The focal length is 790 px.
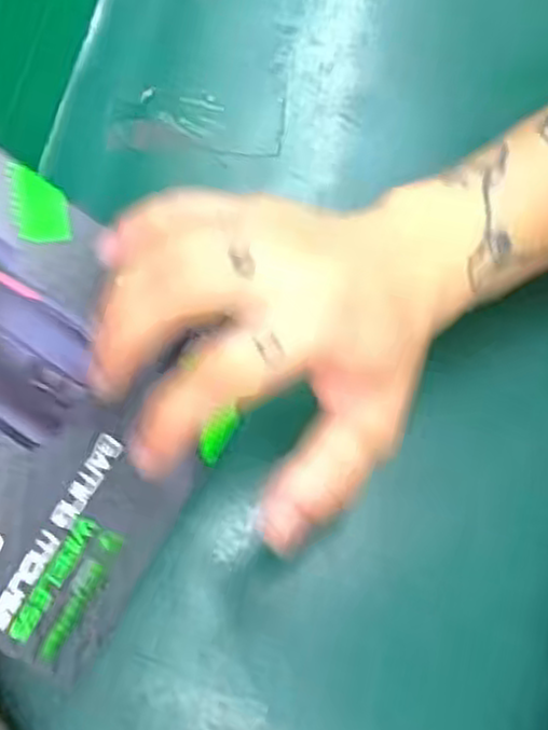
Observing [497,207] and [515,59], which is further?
[515,59]

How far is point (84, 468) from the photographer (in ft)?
1.063

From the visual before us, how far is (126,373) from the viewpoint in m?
0.270

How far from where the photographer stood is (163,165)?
0.451m

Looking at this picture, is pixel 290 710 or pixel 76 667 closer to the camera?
pixel 76 667

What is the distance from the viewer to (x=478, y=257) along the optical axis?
321 mm

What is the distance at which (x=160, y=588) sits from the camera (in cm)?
37.7

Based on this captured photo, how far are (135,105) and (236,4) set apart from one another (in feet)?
0.351

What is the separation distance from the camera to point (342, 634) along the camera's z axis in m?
0.388

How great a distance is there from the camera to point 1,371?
0.314 m

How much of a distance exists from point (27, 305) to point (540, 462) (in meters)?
0.260

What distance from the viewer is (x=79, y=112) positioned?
45.6 cm

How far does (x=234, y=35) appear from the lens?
0.483m

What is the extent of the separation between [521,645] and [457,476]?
0.244 ft

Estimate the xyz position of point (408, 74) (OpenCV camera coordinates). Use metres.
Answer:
(0.087, -0.187, 0.492)

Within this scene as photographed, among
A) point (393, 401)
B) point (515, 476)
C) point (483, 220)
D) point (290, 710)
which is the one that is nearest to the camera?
point (393, 401)

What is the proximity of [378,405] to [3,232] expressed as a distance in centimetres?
16.5

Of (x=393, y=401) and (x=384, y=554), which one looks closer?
(x=393, y=401)

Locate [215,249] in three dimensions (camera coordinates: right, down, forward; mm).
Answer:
(-20, -41, 271)

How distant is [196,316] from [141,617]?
0.170 meters

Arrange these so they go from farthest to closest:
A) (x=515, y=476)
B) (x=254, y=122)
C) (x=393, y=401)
(x=254, y=122) > (x=515, y=476) > (x=393, y=401)

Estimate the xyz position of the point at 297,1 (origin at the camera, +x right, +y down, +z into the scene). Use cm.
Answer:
(1.7, -24.3, 49.8)
